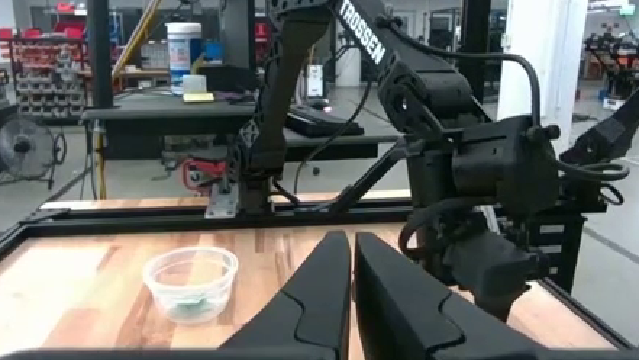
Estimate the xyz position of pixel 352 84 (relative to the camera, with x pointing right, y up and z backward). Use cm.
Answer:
(31.7, 91.5, -451.4)

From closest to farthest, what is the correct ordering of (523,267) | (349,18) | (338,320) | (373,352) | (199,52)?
1. (338,320)
2. (373,352)
3. (523,267)
4. (349,18)
5. (199,52)

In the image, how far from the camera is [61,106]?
456.6 cm

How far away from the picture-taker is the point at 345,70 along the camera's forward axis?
4.51m

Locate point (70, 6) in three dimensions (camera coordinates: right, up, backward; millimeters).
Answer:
(-2477, 1720, -4538)

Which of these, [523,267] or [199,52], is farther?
[199,52]

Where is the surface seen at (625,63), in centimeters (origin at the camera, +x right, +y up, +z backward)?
(302.9, 115.8, -465.1)

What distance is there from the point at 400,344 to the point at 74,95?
521.8 centimetres

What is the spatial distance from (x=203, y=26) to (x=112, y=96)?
0.49 m

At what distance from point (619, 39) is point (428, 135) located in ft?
17.19

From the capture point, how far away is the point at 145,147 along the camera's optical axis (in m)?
1.09

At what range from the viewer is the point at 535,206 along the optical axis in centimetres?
37.0

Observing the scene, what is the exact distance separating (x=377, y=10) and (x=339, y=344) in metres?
0.44

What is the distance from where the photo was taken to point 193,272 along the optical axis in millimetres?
573

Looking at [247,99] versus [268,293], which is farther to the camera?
[247,99]

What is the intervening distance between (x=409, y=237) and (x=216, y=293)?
0.766ft

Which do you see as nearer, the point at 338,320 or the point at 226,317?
the point at 338,320

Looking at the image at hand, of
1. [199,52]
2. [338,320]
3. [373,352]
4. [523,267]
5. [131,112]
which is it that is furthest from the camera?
[199,52]

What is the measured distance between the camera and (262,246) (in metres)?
0.70

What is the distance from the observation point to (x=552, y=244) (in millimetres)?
850

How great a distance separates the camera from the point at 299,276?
81 millimetres

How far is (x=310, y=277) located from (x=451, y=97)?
0.35m

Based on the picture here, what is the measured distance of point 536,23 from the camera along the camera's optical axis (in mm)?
3328
